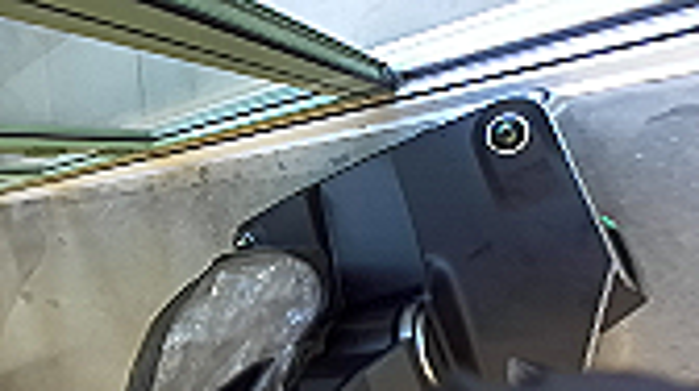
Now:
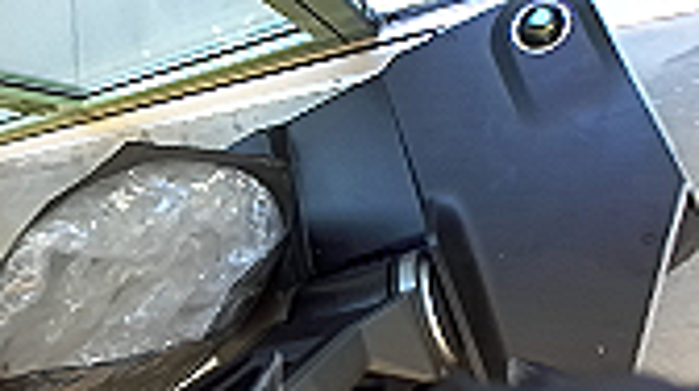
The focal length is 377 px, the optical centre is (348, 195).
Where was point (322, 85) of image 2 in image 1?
[351, 131]
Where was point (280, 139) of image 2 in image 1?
[315, 197]
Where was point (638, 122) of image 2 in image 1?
[580, 215]
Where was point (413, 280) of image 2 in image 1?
[410, 331]
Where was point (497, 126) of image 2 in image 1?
[476, 209]
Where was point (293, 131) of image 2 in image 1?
[325, 188]
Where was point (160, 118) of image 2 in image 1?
[215, 156]
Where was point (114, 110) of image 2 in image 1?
[178, 148]
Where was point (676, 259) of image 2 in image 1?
[611, 319]
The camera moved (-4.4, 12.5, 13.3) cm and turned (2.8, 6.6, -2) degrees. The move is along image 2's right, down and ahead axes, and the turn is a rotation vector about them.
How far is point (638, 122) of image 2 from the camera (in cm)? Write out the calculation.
In image 1: (580, 215)
Lens distortion: small
Without the rotation = (580, 215) rotated by (-2.8, -6.6, 2) degrees = (524, 239)
Shift in y = 239 − 122 = 117 px
Pixels from centre = 239 − 195 = 44 px
Depth = (focal length × move down − pixels from centre × move ahead) / shift = (377 × 12.5 − 44 × 13.3) / 117 = (4712.5 − 585.2) / 117 = 4127.3 / 117 = 35.3 cm
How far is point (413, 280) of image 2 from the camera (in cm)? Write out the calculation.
In image 1: (410, 331)
Lens distortion: small
Without the rotation = (410, 331) rotated by (-2.8, -6.6, 2) degrees = (362, 352)
Shift in y = 352 − 280 = 72 px
Pixels from centre = 352 − 195 = 157 px
Depth = (focal length × move down − pixels from centre × move ahead) / shift = (377 × 12.5 − 157 × 13.3) / 72 = (4712.5 − 2088.1) / 72 = 2624.4 / 72 = 36.5 cm
